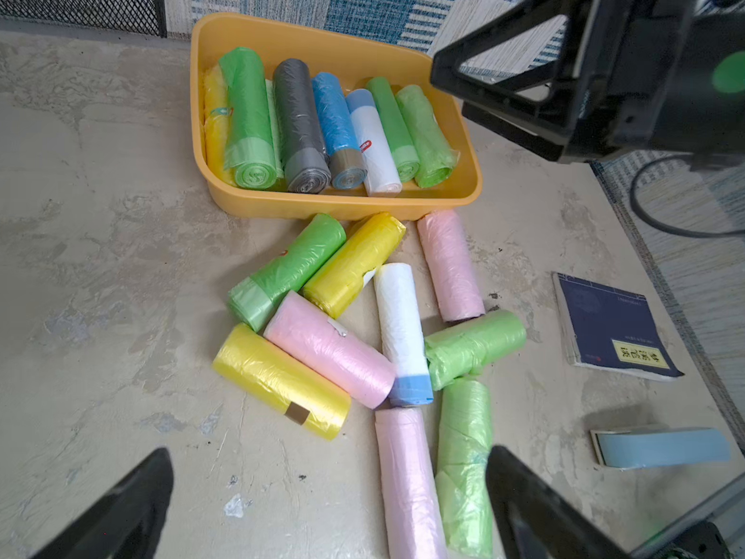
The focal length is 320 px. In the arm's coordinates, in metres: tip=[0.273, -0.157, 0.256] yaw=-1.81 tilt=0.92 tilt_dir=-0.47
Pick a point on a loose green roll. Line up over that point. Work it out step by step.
Loose green roll: pixel (284, 273)
Where the gripper would land: (258, 440)
Error right in the image ≈ 0.010 m
Error up in the image ≈ 0.145 m
Image right, in the arm's axes = (cos(yaw), sin(yaw)) = (cos(-1.81), sin(-1.81)) = (-0.237, -0.972)
Image up, in the arm's axes = (-sin(yaw), cos(yaw)) = (0.972, -0.237)
Move = error right * image right + error up * image up = 0.010 * (-0.237, -0.972) + 0.145 * (0.972, -0.237) = (0.139, -0.044) m
New position = tip + move = (0.273, -0.157) + (0.139, -0.044) = (0.412, -0.201) m
Distance to move = sqrt(0.139^2 + (-0.044)^2) = 0.146 m
Lined up already (within 0.02 m)? 0.146 >= 0.02, so no
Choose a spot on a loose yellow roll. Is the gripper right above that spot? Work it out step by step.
Loose yellow roll: pixel (355, 262)
Where the gripper would land: (258, 440)
Error right in the image ≈ 0.085 m
Error up in the image ≈ 0.164 m
Image right, in the arm's axes = (cos(yaw), sin(yaw)) = (cos(-1.81), sin(-1.81)) = (-0.237, -0.972)
Image up, in the arm's axes = (-sin(yaw), cos(yaw)) = (0.972, -0.237)
Move = error right * image right + error up * image up = 0.085 * (-0.237, -0.972) + 0.164 * (0.972, -0.237) = (0.139, -0.121) m
New position = tip + move = (0.273, -0.157) + (0.139, -0.121) = (0.412, -0.278) m
Distance to move = sqrt(0.139^2 + (-0.121)^2) = 0.184 m
Lined up (within 0.02 m)? 0.184 >= 0.02, so no
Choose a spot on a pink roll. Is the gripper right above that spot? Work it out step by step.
Pink roll: pixel (328, 348)
Where the gripper would land: (258, 440)
Error right in the image ≈ 0.055 m
Error up in the image ≈ 0.074 m
Image right, in the arm's axes = (cos(yaw), sin(yaw)) = (cos(-1.81), sin(-1.81)) = (-0.237, -0.972)
Image up, in the arm's axes = (-sin(yaw), cos(yaw)) = (0.972, -0.237)
Move = error right * image right + error up * image up = 0.055 * (-0.237, -0.972) + 0.074 * (0.972, -0.237) = (0.059, -0.071) m
New position = tip + move = (0.273, -0.157) + (0.059, -0.071) = (0.332, -0.228) m
Distance to move = sqrt(0.059^2 + (-0.071)^2) = 0.092 m
Lined up (within 0.02 m)? 0.092 >= 0.02, so no
